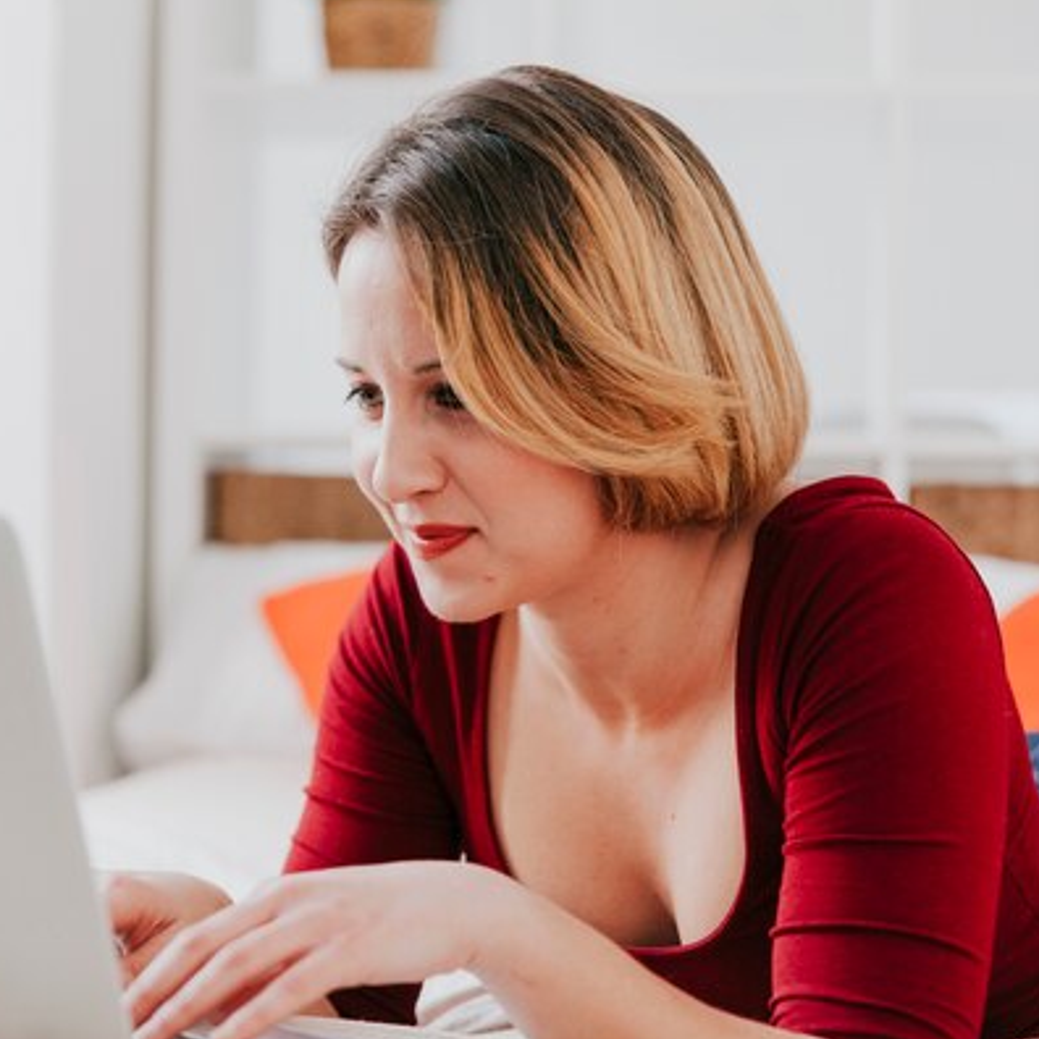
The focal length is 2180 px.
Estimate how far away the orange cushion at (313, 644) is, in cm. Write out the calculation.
Opposite edges: (366, 569), (310, 718)
Real size ≈ 18.9 cm
Size in the image = sqrt((366 - 310)^2 + (718 - 569)^2) = 159 px
Depth = focal length * real size / size in the image = 2180 * 18.9 / 159 = 259.1 cm
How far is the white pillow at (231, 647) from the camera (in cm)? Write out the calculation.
Opposite edges: (123, 765), (380, 547)
Real size ≈ 40.9 cm
Size in the image = sqrt((380 - 123)^2 + (765 - 547)^2) = 337 px
Depth = focal length * real size / size in the image = 2180 * 40.9 / 337 = 264.6 cm
